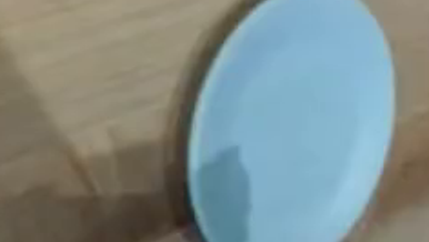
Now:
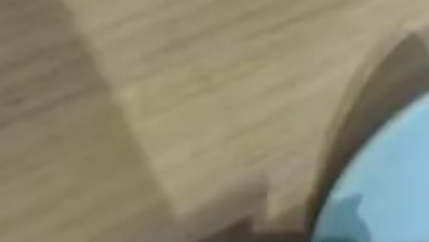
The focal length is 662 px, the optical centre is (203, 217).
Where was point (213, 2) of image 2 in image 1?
out of view
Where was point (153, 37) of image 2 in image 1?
out of view
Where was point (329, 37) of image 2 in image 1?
out of view
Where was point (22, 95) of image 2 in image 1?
out of view
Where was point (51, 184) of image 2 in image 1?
out of view
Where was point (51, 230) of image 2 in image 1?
out of view
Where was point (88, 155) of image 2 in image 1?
out of view
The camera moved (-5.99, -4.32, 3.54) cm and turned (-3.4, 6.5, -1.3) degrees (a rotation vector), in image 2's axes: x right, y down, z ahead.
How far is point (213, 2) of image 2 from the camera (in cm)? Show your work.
In image 1: out of view, so can't triangulate
Estimated depth ≈ 13.4 cm
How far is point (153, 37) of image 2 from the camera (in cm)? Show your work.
In image 1: out of view, so can't triangulate
Estimated depth ≈ 12.6 cm
